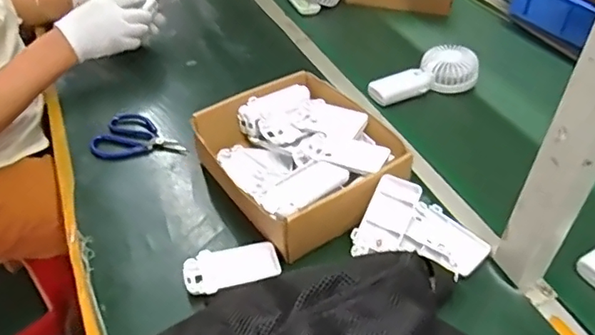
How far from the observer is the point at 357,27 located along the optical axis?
3.247ft

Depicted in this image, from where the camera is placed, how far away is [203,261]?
554 mm

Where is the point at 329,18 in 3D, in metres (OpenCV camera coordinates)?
(0.060, -0.281, 1.001)

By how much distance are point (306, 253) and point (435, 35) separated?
0.62 meters

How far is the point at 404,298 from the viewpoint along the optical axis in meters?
0.47

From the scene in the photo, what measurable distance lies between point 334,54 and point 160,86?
1.011 ft

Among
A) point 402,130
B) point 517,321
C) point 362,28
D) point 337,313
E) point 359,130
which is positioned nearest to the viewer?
point 337,313

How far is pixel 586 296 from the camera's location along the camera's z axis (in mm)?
581

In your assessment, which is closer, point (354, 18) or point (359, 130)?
point (359, 130)

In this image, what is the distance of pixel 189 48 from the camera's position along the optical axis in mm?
951

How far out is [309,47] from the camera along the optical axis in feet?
3.07

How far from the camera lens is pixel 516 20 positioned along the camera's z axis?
1.05 m

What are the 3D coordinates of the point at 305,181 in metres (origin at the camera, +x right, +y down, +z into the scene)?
(0.009, 0.015, 0.564)

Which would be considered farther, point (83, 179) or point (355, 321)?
point (83, 179)

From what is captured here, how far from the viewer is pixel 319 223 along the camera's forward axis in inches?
21.39

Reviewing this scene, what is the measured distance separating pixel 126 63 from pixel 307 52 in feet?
1.01

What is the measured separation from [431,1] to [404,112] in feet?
1.05

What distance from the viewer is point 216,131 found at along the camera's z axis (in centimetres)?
65.9

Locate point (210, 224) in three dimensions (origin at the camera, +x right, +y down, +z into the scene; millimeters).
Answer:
(-97, 63, 589)

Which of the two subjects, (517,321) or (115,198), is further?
(115,198)

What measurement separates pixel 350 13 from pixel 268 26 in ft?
0.56

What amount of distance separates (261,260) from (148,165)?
22.7 cm

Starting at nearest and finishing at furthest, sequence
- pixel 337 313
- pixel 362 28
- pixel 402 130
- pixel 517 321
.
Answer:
pixel 337 313, pixel 517 321, pixel 402 130, pixel 362 28
